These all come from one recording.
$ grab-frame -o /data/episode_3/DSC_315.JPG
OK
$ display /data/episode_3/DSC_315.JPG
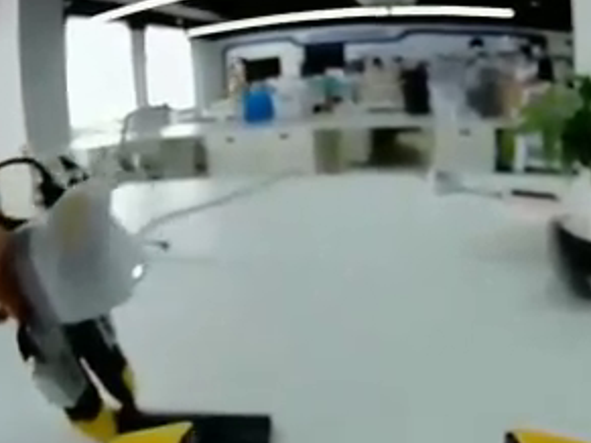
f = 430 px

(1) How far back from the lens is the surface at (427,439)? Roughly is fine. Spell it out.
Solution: two hundred seventy-eight millimetres
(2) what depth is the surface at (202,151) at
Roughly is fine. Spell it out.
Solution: three thousand two hundred fifteen millimetres
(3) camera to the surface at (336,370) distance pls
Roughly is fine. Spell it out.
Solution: three hundred seventy-eight millimetres
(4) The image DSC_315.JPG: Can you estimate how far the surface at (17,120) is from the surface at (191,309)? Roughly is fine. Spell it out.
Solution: four thousand two hundred ninety-eight millimetres
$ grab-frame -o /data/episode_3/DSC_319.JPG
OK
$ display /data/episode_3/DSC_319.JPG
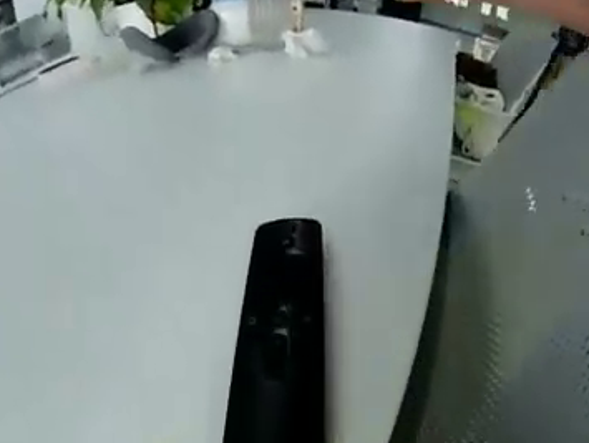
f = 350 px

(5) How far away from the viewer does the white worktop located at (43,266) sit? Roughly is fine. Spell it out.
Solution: one hundred eighty-five millimetres
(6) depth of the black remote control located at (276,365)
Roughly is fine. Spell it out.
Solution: one hundred eighteen millimetres
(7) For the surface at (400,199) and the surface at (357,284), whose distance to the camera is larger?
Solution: the surface at (400,199)
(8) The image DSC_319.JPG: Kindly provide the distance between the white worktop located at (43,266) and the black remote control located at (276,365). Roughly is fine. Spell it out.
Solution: one hundred seventy-two millimetres
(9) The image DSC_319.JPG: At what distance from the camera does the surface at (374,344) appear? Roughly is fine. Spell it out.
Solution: one hundred fifty-two millimetres
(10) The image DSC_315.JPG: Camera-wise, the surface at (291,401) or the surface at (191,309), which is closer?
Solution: the surface at (291,401)
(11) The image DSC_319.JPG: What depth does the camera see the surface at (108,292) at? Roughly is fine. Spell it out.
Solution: one hundred seventy millimetres
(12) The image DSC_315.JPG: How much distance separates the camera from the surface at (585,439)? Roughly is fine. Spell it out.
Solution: two hundred thirty-six millimetres
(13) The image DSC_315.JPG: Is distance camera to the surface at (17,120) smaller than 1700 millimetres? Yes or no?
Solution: no
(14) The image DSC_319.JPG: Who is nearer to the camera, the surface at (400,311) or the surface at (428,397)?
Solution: the surface at (428,397)
